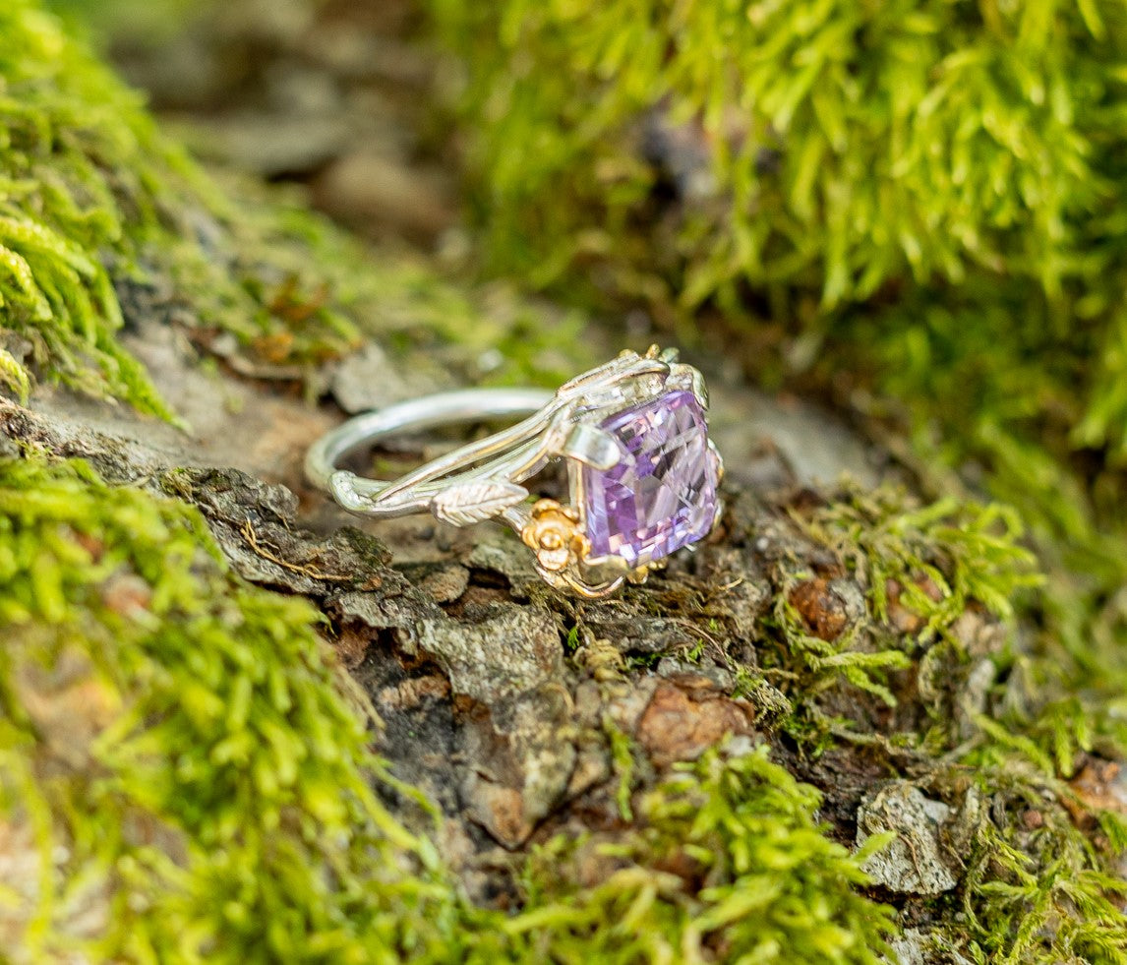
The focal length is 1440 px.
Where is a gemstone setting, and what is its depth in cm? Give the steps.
Location: (653, 481)
Edge pixels: (623, 561), (686, 392)
Span in the image = √((686 − 623)² + (561 − 392)²) = 180 px
True span ≈ 1.1 cm
Depth = focal length × true span / span in the image = 1440 × 1.1 / 180 = 8.8 cm
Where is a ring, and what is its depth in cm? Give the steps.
Location: (576, 427)
Edge pixels: (306, 464), (722, 468)
Span in the image = √((722 − 306)² + (468 − 464)²) = 416 px
True span ≈ 2.6 cm
Depth = focal length × true span / span in the image = 1440 × 2.6 / 416 = 9.0 cm
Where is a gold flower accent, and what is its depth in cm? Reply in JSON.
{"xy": [555, 535], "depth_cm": 8.8}
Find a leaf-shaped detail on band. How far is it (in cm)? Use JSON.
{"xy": [476, 501], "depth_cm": 9.0}
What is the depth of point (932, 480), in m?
0.12
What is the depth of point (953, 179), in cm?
10.9
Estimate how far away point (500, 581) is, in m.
0.09
